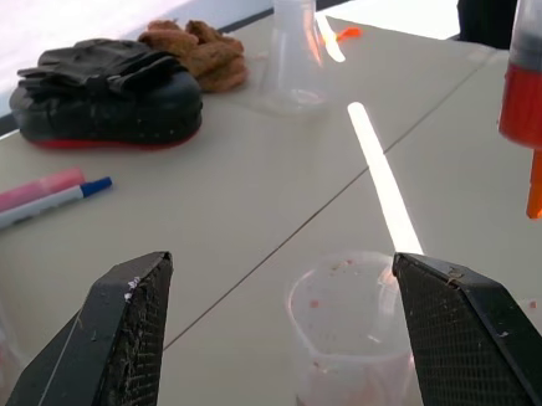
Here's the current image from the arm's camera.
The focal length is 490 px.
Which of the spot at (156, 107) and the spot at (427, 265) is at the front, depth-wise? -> The spot at (427, 265)
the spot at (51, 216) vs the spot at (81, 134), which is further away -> The spot at (81, 134)
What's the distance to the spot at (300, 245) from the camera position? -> Around 41.8 centimeters
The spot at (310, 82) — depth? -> Around 60.4 centimeters
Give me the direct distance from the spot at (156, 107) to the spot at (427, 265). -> Around 46.9 centimeters
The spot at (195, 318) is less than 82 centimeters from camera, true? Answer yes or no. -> Yes
